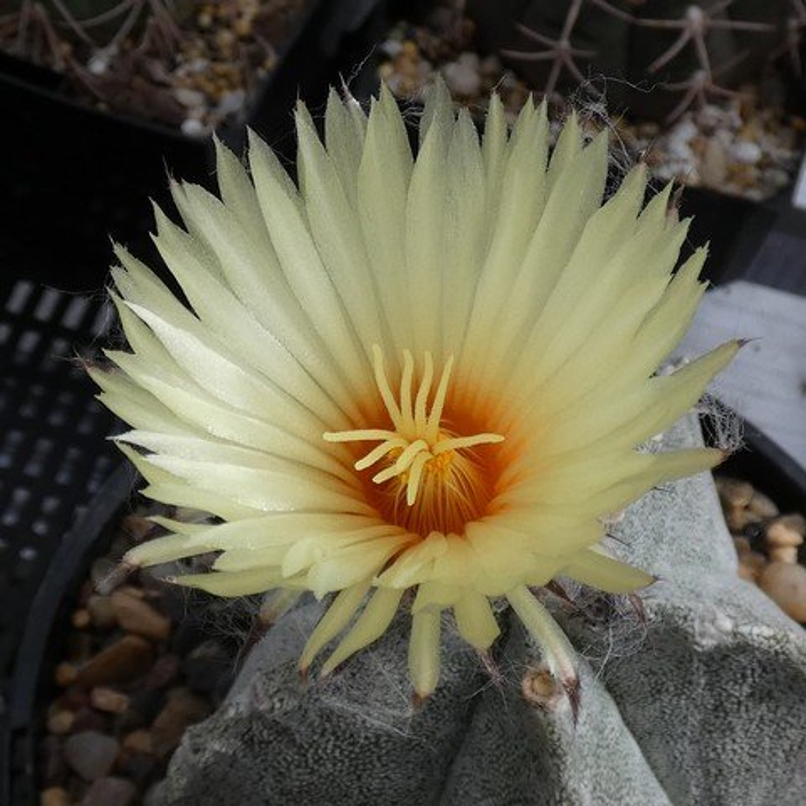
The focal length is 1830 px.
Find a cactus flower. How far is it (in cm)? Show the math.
Pixel: (410, 373)
Endpoints: (123, 449), (702, 287)
Apparent span = √((702 − 123)² + (449 − 287)²) = 601 px
Actual span ≈ 6.0 cm
Distance = focal length × actual span ÷ apparent span = 1830 × 6.0 ÷ 601 = 18.3 cm
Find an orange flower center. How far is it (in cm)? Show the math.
Pixel: (423, 455)
Endpoints: (376, 346), (454, 533)
Apparent span = √((454 − 376)² + (533 − 346)²) = 203 px
Actual span ≈ 2.1 cm
Distance = focal length × actual span ÷ apparent span = 1830 × 2.1 ÷ 203 = 18.9 cm
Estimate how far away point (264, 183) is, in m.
0.183
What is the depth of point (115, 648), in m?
0.273
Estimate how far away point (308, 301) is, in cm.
18.9
